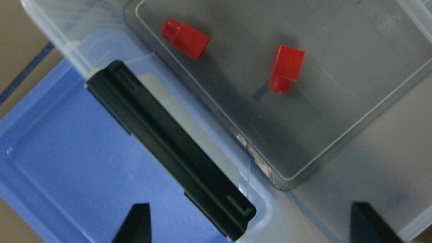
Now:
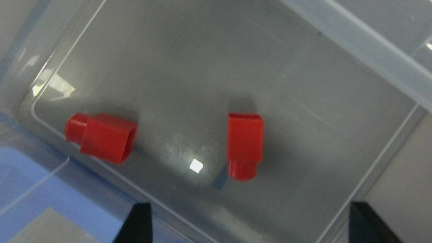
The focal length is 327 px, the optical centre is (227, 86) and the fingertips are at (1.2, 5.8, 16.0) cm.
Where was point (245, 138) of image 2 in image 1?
[289, 61]
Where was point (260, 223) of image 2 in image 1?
[280, 131]
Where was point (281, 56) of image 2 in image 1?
[326, 12]
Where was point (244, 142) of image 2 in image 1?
[288, 64]
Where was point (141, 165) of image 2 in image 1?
[206, 67]
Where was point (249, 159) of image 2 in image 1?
[288, 77]
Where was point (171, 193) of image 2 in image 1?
[222, 94]
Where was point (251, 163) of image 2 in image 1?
[288, 80]
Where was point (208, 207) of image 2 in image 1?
[246, 111]
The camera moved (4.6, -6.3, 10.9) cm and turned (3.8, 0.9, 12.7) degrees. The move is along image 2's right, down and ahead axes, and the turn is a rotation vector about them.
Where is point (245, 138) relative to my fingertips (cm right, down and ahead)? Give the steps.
Same point in image 1: (289, 61)
Lens distortion: small
Corrected for the turn = (289, 61) rotated by (-3.8, -0.9, -12.7) degrees = (279, 70)
Parallax in y = 70 - 138 = -68 px
Pixels from centre = 70 - 86 = -16 px
Depth = (focal length * move down - pixels from centre * move ahead) / parallax = (327 * (-6.3) - (-16) * 10.9) / (-68) = (-2060.1 - (-174.4)) / (-68) = -1885.7 / (-68) = 27.7 cm
Right of the camera = (x - centre x) * depth / focal length = (245 - 227) * 27.7 / 327 = 1.5 cm
Down from the camera = (y - centre y) * depth / focal length = (138 - 86) * 27.7 / 327 = 4.4 cm
From the fingertips = (right, down, depth) - fingertips = (1.5, 4.4, 27.7) - (1.2, 5.8, 16.0) = (0.3, -1.4, 11.7) cm
Would the fingertips close on that exact spot? no
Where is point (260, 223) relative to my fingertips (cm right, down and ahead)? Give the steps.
Same point in image 1: (280, 131)
Lens distortion: small
Corrected for the turn = (280, 131) rotated by (-3.8, -0.9, -12.7) degrees = (286, 141)
Parallax in y = 141 - 223 = -82 px
Pixels from centre = 141 - 86 = 55 px
Depth = (focal length * move down - pixels from centre * move ahead) / parallax = (327 * (-6.3) - 55 * 10.9) / (-82) = (-2060.1 - 599.5) / (-82) = -2659.6 / (-82) = 32.4 cm
Right of the camera = (x - centre x) * depth / focal length = (260 - 227) * 32.4 / 327 = 3.3 cm
Down from the camera = (y - centre y) * depth / focal length = (223 - 86) * 32.4 / 327 = 13.6 cm
From the fingertips = (right, down, depth) - fingertips = (3.3, 13.6, 32.4) - (1.2, 5.8, 16.0) = (2.1, 7.8, 16.4) cm
Would the fingertips close on that exact spot? no
